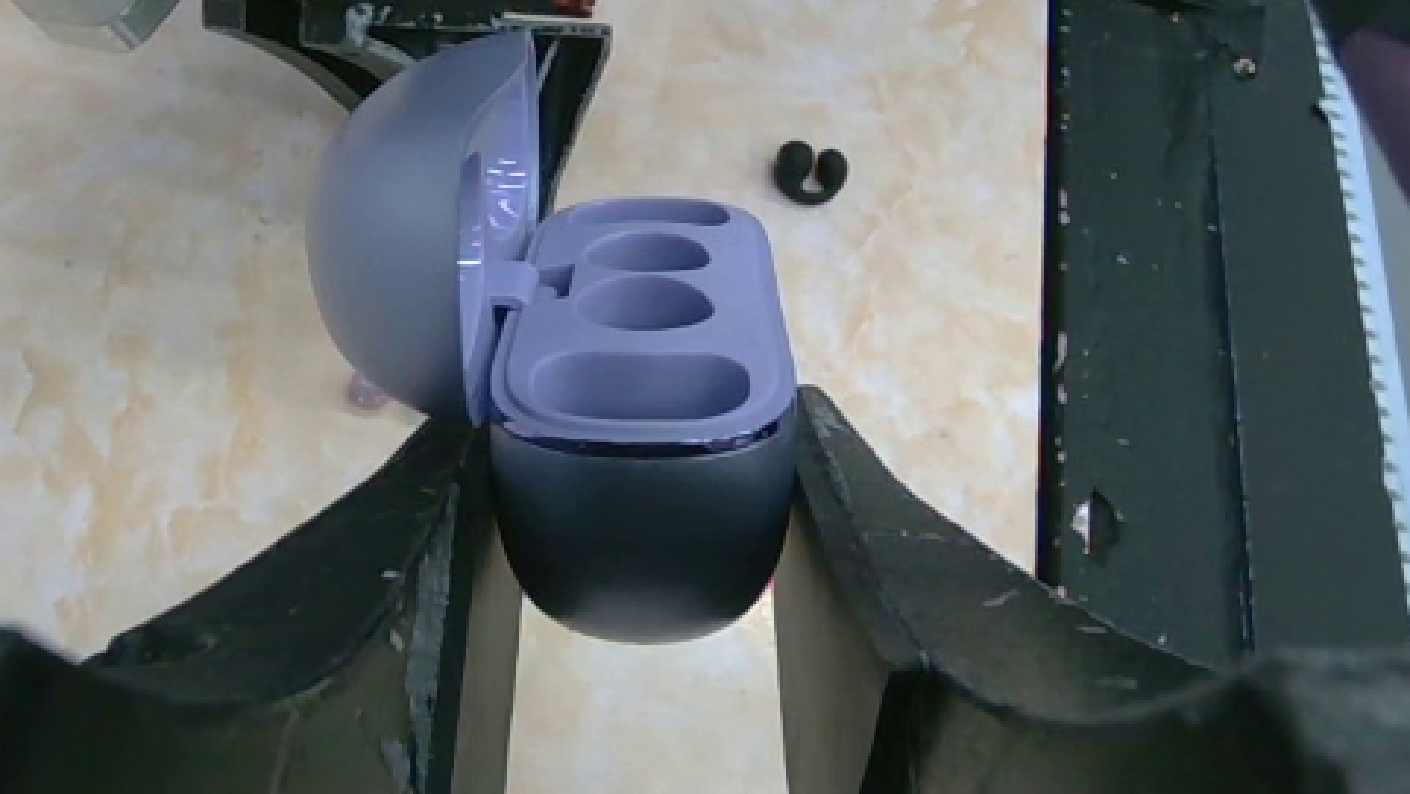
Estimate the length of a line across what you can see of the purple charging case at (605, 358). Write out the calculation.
Actual size: about 6.0 cm
Edges: (390, 79), (769, 571)
Size in pixels = sqrt((769 - 390)^2 + (571 - 79)^2) = 621 px
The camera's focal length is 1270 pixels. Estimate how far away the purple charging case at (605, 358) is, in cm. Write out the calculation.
Distance from the camera = focal length * actual size / size in pixels = 1270 * 6.0 / 621 = 12.3 cm
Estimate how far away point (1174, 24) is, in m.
0.540
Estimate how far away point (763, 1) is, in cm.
51.1
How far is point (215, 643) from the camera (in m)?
0.073
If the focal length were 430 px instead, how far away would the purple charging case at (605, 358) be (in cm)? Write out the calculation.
Distance from the camera = focal length * actual size / size in pixels = 430 * 6.0 / 621 = 4.2 cm
